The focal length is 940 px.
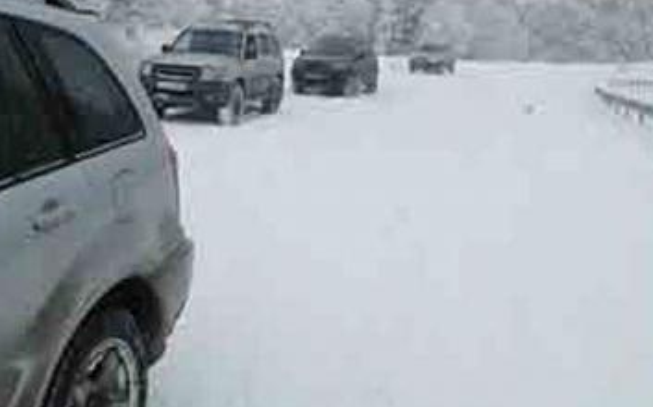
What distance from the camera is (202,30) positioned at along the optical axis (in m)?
21.0

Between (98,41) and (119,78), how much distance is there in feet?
0.60

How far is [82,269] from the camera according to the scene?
3367 mm

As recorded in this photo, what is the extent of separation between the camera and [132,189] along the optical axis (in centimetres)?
394

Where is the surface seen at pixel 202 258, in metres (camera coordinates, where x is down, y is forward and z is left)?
(0.44, 7.73, 1.01)

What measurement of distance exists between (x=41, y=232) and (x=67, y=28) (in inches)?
41.5

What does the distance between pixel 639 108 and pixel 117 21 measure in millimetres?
13922

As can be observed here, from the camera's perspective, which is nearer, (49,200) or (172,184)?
(49,200)

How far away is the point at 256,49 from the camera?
21427mm

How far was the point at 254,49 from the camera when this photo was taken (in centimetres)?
2129

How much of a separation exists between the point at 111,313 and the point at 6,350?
0.90 meters

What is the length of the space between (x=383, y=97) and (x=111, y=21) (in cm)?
1012

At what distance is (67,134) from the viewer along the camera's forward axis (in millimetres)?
3529

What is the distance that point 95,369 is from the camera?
11.9 feet

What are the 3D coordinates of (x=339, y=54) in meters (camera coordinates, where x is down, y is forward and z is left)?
(-4.86, 30.30, -0.42)

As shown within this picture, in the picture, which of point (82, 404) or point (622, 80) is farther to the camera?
point (622, 80)

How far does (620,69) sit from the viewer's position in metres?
72.9

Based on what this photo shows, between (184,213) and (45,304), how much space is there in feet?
21.6

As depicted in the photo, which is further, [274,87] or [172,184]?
[274,87]

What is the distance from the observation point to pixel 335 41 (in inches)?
1235

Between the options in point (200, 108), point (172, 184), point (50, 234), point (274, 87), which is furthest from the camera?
point (274, 87)

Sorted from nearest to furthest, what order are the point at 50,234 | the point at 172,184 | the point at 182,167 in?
1. the point at 50,234
2. the point at 172,184
3. the point at 182,167

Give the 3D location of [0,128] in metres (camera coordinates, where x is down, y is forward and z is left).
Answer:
(-0.25, 3.12, 1.07)
